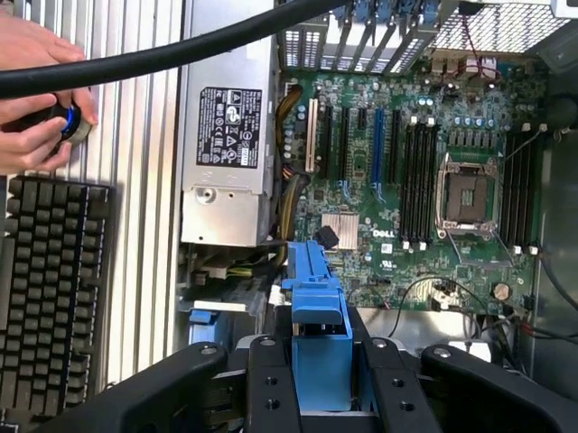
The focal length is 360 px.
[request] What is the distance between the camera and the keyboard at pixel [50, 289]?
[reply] 43.2 centimeters from the camera.
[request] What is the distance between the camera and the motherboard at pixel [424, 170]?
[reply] 43.7 centimeters from the camera.
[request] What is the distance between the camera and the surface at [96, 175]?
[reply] 46.5 centimeters from the camera.
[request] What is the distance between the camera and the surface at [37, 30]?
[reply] 43.7 centimeters from the camera.
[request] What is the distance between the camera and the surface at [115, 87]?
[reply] 46.4 centimeters from the camera.
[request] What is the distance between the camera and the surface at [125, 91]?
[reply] 46.4 centimeters from the camera.
